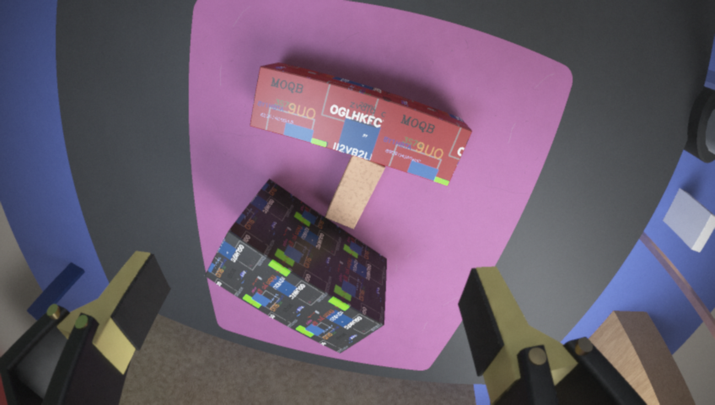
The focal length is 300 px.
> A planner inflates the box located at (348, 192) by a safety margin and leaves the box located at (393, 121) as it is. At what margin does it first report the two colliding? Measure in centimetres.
0.6
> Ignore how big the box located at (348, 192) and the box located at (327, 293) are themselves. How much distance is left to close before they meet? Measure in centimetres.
1.1
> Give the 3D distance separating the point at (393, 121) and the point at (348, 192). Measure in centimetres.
7.9
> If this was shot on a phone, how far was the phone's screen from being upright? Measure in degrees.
60
